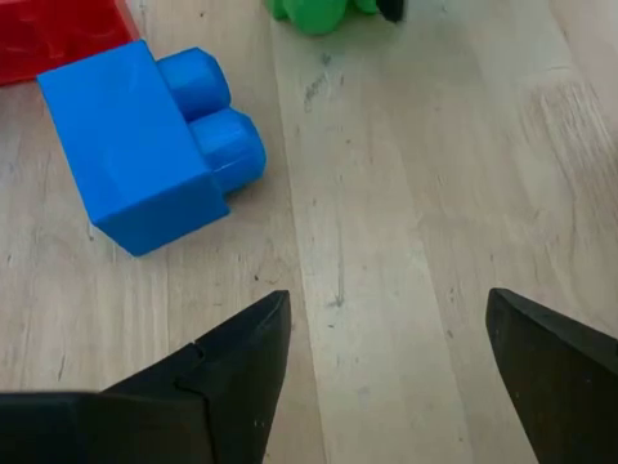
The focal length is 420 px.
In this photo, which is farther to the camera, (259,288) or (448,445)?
(259,288)

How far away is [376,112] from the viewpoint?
7.08 inches

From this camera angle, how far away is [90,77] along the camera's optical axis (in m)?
0.15

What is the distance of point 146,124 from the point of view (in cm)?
14.3

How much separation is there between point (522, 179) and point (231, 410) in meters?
0.15

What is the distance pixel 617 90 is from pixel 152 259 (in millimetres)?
215

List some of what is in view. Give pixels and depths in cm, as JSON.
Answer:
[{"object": "red block", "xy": [43, 32], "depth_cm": 17.4}, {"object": "blue block", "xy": [146, 148], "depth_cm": 13.9}]

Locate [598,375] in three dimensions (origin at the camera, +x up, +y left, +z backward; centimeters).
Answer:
(-2.3, -4.5, -6.1)

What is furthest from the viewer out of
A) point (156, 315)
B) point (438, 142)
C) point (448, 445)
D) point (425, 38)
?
point (425, 38)

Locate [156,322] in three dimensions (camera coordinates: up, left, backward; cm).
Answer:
(-3.2, 5.3, -15.0)

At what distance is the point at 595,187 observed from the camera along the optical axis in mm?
163

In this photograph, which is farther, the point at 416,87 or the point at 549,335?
the point at 416,87

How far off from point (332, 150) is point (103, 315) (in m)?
0.10

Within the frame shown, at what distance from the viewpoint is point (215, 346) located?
0.07m

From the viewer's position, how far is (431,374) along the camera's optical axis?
13.9 centimetres

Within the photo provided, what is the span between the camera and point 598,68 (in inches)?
7.28

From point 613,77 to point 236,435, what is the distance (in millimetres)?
219

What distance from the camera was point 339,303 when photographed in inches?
5.88
